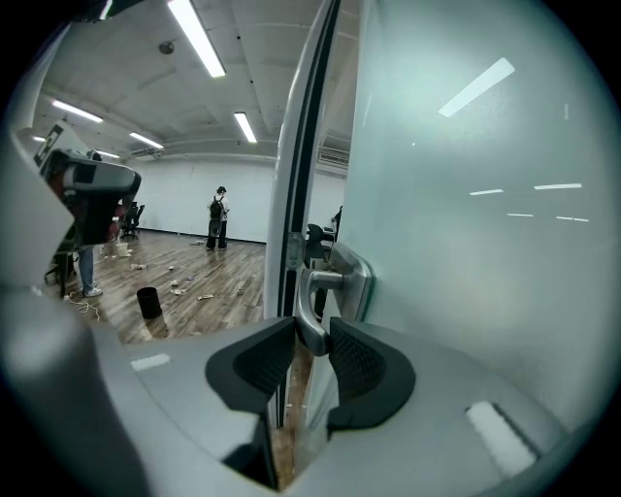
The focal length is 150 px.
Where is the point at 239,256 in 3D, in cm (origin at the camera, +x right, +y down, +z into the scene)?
(-152.0, 24.5, 286.3)

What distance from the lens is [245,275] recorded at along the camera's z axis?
2.155 metres

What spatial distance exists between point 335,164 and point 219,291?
14.016ft

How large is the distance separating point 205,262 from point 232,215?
203.0 cm

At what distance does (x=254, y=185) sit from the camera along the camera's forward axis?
3.842 metres

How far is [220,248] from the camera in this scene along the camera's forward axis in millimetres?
3206

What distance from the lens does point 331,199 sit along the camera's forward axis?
14.083ft

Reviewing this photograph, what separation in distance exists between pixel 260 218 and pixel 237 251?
1.289 m

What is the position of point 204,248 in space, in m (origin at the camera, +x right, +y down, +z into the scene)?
(-2.460, 0.092, 2.909)

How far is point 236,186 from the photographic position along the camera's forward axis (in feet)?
12.347

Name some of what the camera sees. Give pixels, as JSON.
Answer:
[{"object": "door handle", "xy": [325, 281]}]

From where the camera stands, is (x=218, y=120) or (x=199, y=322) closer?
(x=199, y=322)

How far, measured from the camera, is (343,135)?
3158 millimetres

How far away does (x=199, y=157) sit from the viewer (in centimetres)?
334.9

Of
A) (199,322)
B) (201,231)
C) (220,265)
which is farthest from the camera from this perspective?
(201,231)

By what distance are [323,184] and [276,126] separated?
6.726 feet

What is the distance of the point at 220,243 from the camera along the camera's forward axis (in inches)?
126.20

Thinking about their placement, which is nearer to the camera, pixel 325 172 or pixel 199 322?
pixel 199 322
